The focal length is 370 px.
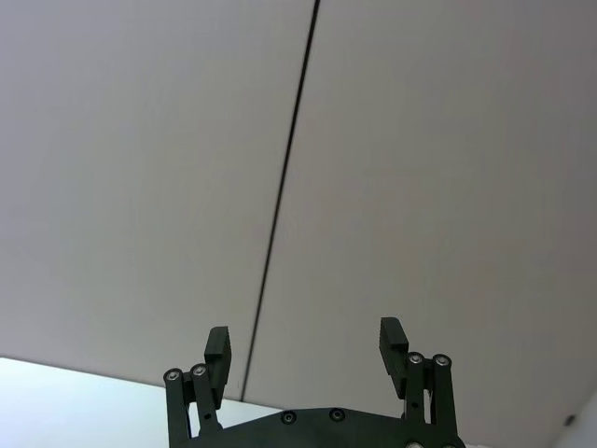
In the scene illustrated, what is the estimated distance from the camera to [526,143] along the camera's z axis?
304mm

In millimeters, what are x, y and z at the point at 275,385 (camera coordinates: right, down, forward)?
(-25, 199, 451)

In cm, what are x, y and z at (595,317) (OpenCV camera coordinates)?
(30.5, 9.5, 37.1)

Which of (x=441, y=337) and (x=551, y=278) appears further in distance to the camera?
(x=441, y=337)

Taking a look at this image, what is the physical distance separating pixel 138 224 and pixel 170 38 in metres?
0.178

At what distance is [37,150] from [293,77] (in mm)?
253

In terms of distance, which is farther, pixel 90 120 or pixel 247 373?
pixel 247 373

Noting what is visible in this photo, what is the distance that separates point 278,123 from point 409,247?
170 millimetres

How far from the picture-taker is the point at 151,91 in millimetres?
314

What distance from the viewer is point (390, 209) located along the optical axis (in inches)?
13.35

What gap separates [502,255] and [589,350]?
0.162m

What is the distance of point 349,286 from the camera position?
37.9 cm

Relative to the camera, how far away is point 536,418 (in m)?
0.439

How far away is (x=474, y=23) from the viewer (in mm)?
272

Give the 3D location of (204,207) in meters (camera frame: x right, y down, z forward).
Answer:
(-0.088, -0.016, 0.356)

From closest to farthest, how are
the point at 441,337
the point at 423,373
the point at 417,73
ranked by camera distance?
the point at 423,373 < the point at 417,73 < the point at 441,337

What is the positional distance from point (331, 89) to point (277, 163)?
79 mm

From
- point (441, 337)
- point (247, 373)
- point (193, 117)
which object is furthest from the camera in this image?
point (247, 373)

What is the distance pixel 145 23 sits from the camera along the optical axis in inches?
11.52

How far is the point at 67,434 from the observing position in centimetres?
40.6

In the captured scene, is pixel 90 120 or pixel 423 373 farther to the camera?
pixel 90 120

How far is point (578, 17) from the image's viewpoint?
0.265m

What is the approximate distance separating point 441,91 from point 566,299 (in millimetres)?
249
